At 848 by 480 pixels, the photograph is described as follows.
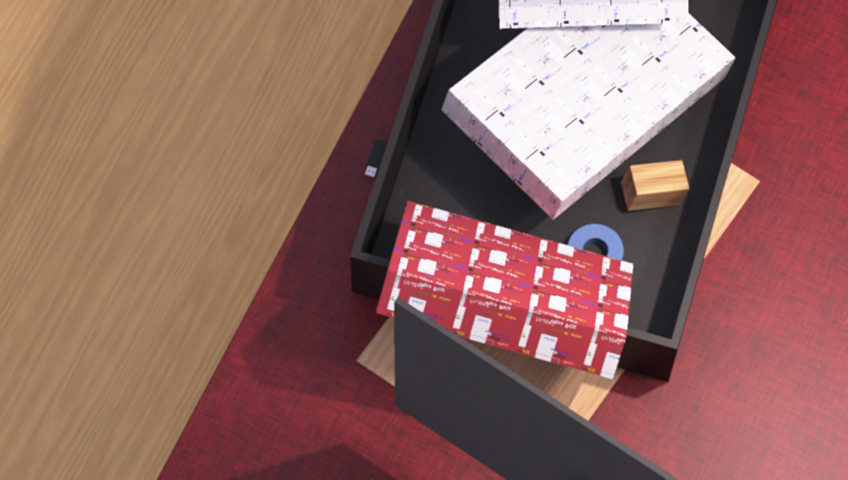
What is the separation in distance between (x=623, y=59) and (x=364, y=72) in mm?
1017

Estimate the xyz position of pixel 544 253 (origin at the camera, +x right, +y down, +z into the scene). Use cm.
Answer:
(14.4, 1.6, 352.4)

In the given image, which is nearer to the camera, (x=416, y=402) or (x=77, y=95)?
(x=416, y=402)

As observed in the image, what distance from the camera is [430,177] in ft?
11.96

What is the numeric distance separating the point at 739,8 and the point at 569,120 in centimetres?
33.6

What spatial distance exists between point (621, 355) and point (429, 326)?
468 mm

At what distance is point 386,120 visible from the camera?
3.68 metres

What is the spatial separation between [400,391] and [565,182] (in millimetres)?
332

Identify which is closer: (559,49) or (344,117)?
(559,49)

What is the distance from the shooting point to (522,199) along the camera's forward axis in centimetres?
363.6

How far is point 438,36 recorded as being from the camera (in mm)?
3660

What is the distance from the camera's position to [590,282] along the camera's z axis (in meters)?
3.48

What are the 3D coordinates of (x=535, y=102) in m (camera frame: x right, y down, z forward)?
(0.134, -0.165, 3.538)

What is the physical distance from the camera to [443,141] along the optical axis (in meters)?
3.66

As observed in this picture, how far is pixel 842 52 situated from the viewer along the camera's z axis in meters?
3.72

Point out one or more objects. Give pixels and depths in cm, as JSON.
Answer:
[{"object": "USB stick", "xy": [375, 157], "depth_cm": 365.0}, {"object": "box", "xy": [511, 289], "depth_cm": 341.1}]

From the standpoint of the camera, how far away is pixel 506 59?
3.56 metres

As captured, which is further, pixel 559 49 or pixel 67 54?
pixel 67 54
